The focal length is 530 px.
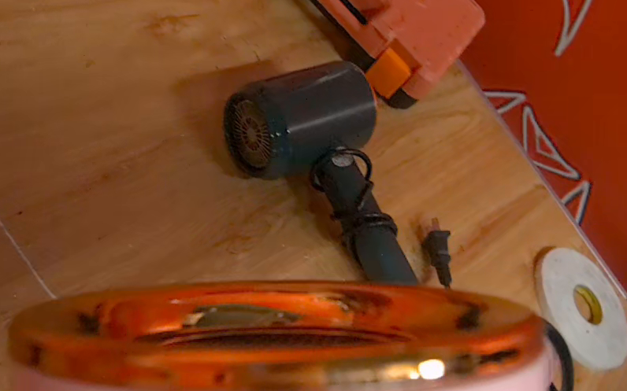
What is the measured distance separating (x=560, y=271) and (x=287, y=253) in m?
0.331

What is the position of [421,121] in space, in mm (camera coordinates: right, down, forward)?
(115, -74, 595)

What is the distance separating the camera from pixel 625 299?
63.7 cm

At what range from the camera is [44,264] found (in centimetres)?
31.8

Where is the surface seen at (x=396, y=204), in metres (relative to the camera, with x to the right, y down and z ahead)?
(0.077, 0.009, 0.513)

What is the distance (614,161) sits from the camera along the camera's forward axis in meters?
0.688

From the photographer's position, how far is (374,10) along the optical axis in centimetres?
56.8

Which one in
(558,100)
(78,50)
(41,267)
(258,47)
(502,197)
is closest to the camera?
(41,267)

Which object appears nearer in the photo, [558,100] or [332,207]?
[332,207]

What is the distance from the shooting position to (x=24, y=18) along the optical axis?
15.51 inches

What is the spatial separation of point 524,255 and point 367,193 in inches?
9.52

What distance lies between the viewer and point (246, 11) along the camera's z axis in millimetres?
531

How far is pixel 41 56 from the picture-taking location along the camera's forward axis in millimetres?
387

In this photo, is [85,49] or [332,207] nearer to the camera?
[85,49]

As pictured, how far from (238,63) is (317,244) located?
0.578 feet

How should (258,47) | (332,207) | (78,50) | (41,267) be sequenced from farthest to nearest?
(258,47) > (332,207) > (78,50) > (41,267)

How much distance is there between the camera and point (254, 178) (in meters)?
0.438

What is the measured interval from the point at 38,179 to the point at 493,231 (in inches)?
17.27

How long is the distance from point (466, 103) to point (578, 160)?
0.584ft

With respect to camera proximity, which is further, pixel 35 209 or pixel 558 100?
pixel 558 100

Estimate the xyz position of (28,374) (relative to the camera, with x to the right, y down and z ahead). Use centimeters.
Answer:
(-3.8, 2.3, 6.7)

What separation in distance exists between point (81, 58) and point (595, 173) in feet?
2.030

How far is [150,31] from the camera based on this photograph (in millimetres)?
454
